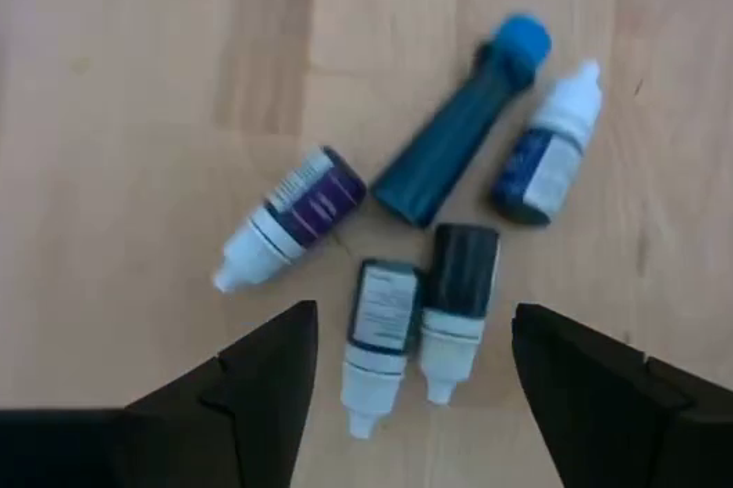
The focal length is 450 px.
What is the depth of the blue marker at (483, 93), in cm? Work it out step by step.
Real size: about 7.2 cm
Edges: (392, 215), (537, 22)
Size in pixels = sqrt((537 - 392)^2 + (215 - 22)^2) = 241 px
Depth = focal length * real size / size in pixels = 450 * 7.2 / 241 = 13.4 cm
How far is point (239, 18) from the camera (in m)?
0.145
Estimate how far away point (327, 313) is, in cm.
13.8
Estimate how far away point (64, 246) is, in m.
0.141
